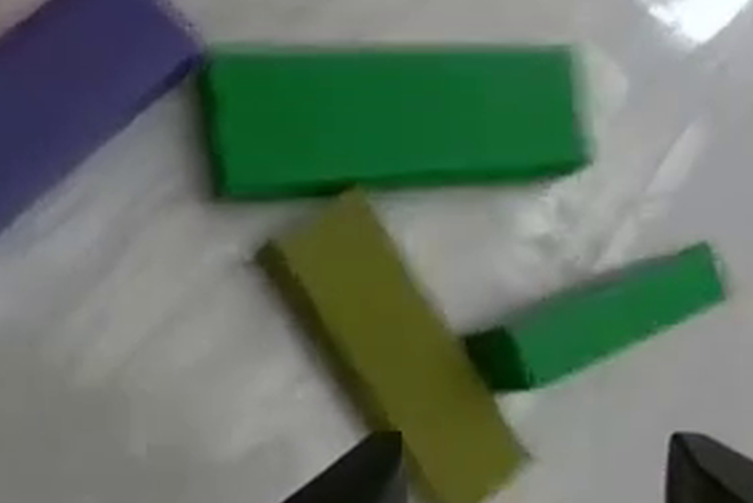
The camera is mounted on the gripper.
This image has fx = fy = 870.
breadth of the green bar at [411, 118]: 0.031m.
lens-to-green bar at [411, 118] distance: 0.189m.
